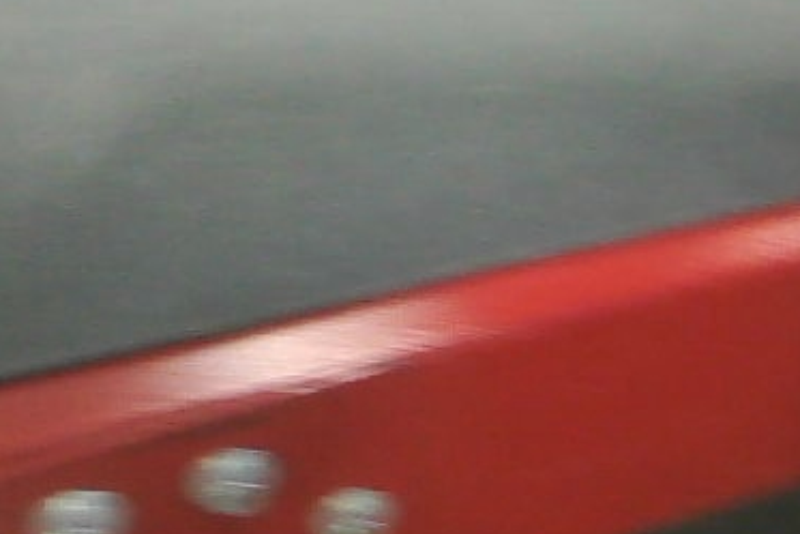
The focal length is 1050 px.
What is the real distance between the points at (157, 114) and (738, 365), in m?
0.268
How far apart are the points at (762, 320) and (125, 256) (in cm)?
21.7
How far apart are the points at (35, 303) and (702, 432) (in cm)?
22.3
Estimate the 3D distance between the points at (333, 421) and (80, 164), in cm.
18.3
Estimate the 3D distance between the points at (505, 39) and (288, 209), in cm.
18.7
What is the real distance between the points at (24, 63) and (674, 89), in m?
0.319
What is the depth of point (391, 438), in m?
0.318
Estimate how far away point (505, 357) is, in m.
0.324
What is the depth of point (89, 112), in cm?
46.5
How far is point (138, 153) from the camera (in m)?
0.427
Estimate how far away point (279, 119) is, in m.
0.456
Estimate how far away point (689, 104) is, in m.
0.453
